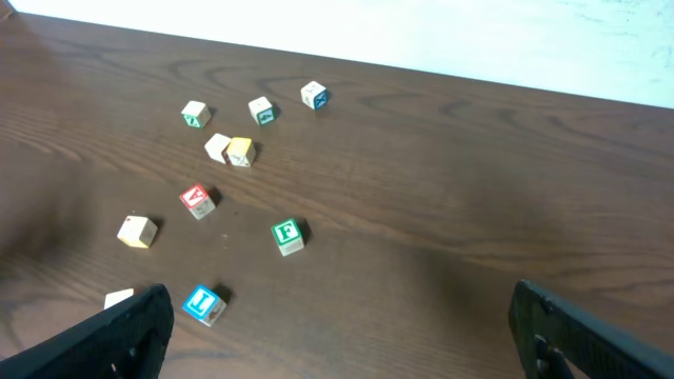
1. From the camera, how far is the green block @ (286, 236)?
The z-distance from the camera to the green block @ (286, 236) is 41.3 centimeters.
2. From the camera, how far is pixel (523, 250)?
The z-distance from the camera to pixel (523, 250) is 41.5 centimeters.
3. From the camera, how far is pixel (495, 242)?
The z-distance from the camera to pixel (495, 242) is 42.3 centimeters.
